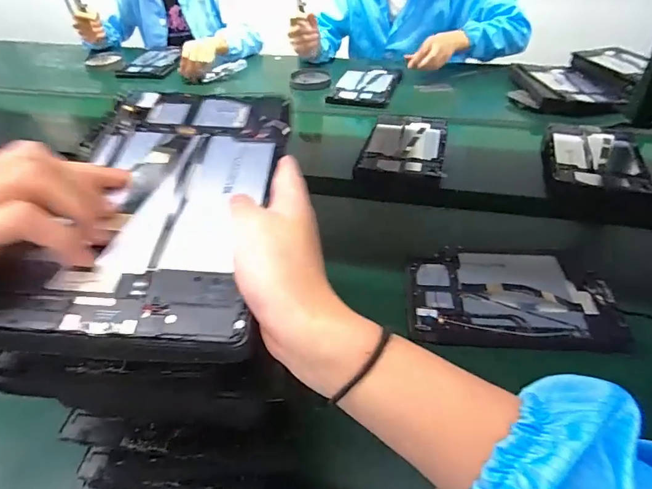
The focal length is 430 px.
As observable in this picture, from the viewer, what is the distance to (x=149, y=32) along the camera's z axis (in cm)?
165.3

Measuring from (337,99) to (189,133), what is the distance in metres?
0.825

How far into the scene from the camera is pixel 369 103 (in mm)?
1095

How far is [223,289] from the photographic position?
238 millimetres

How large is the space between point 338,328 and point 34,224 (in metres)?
0.162

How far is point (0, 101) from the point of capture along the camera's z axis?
1.809 m

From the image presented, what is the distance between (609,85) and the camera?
110.3cm

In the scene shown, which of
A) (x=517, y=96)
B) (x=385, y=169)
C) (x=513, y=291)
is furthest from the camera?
(x=517, y=96)

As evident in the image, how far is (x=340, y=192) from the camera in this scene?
0.833m

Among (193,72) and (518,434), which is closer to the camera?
(518,434)

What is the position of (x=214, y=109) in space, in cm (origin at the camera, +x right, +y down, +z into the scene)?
(-9.4, -11.4, 36.5)

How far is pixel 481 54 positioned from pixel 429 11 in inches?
8.61

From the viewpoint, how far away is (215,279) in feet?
0.790

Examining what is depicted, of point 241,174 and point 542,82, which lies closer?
point 241,174

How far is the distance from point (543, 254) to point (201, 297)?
509 mm

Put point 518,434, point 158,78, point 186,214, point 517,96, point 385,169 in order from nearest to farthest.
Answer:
point 518,434, point 186,214, point 385,169, point 517,96, point 158,78

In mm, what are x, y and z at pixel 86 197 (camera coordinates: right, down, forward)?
(-142, -28, 254)

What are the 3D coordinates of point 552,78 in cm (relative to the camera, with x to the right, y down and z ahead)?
(58.8, -42.9, 112.3)

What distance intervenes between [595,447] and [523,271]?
0.418 m

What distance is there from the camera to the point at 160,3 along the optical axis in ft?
5.291

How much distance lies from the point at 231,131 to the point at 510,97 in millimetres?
987

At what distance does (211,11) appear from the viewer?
1.568 meters

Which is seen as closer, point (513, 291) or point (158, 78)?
point (513, 291)
